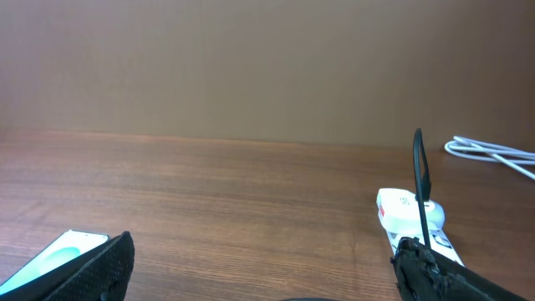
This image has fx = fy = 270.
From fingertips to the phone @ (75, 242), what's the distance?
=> approx. 35.3 cm
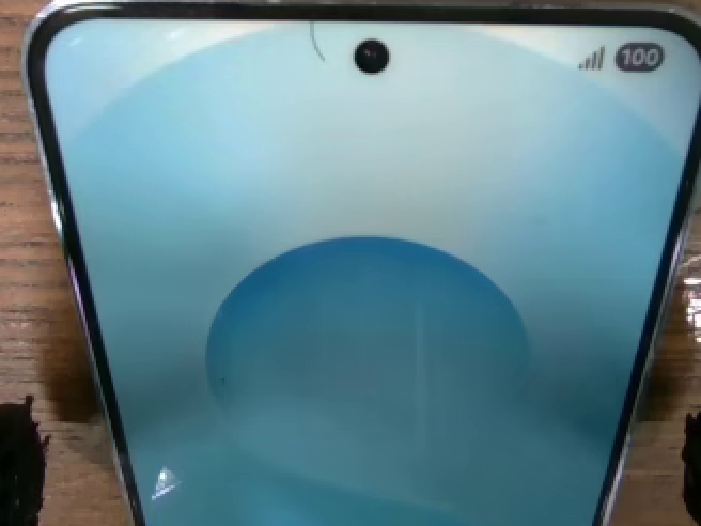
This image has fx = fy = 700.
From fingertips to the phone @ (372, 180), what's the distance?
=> approx. 4.1 cm
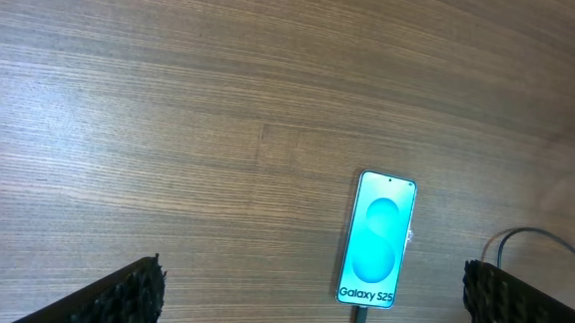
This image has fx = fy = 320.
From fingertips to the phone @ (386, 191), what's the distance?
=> approx. 27.7 cm
